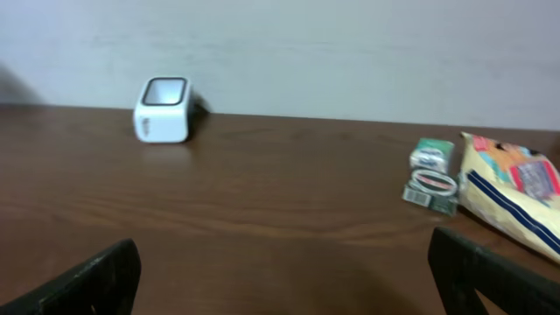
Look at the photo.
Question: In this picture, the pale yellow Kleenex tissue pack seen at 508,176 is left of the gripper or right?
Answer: right

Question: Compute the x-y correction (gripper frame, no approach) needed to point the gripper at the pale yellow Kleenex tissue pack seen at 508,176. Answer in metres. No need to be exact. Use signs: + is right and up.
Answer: 0.31, -0.11

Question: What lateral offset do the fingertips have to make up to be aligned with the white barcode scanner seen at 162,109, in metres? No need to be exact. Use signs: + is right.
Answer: -0.19

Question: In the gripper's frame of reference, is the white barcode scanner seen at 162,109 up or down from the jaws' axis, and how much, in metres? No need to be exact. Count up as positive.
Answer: -0.05

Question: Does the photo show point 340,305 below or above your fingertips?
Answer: below

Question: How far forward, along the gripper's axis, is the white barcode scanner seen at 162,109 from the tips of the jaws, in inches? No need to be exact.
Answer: 15

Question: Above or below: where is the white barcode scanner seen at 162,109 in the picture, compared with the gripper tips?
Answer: above

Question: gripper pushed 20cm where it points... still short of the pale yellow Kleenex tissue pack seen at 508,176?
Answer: yes

